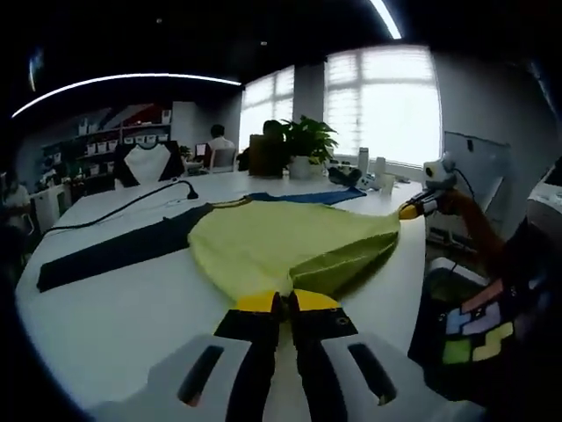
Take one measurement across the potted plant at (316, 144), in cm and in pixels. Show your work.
Real span ≈ 27.7 cm
Endpoints: (286, 150), (335, 142)
Span in the image = √((335 - 286)² + (150 - 142)²) = 50 px
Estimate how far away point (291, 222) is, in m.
0.36
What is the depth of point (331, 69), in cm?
228.3
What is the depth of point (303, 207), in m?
0.47
